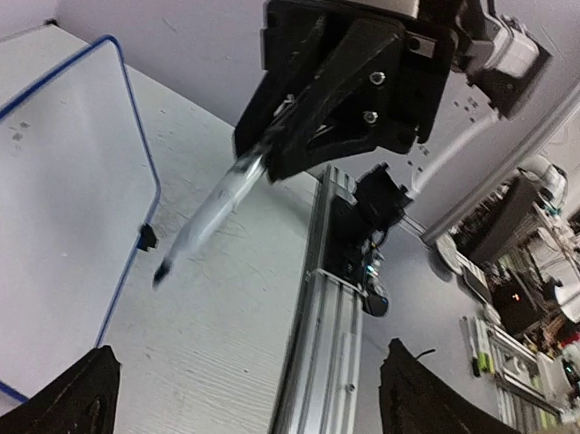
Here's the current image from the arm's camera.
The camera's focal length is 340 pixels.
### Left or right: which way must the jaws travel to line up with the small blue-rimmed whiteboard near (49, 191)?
left

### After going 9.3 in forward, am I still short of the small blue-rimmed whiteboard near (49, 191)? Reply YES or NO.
NO

